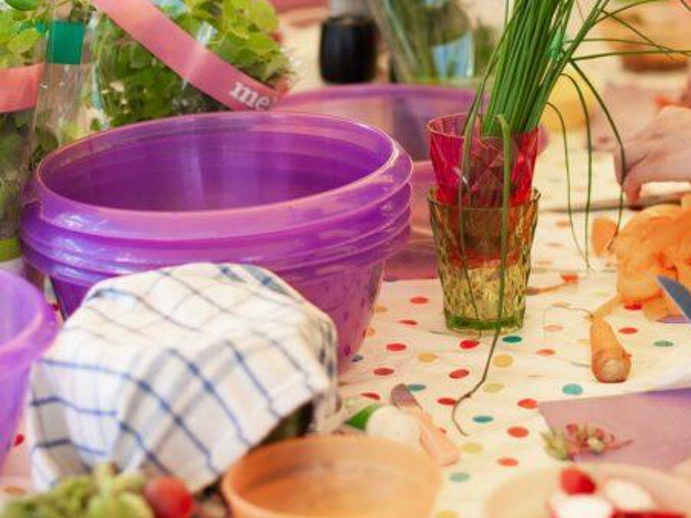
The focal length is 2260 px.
Who is nearer to the camera, the blue and white checked cloth near (178, 371) or point (160, 140)?
(1) the blue and white checked cloth near (178, 371)
(2) point (160, 140)
Answer: 1
Estimate the distance from the camera to the purple cutting mat near (656, 425).
(1) 2.68 meters
(2) 1.50 meters
Answer: 2
What's the range from the camera to point (475, 408)?
(1) 0.89 meters
(2) 0.52 meters
(3) 0.30 meters
(4) 1.53 meters
Answer: 4
Is point (645, 382) more than 0.7 meters from where the picture was taken?
(1) Yes
(2) No
Answer: 1
How far is point (576, 307) from where the picture was taken?
(1) 3.06 meters
(2) 0.94 meters
(3) 0.52 meters
(4) 1.70 meters
Answer: 4
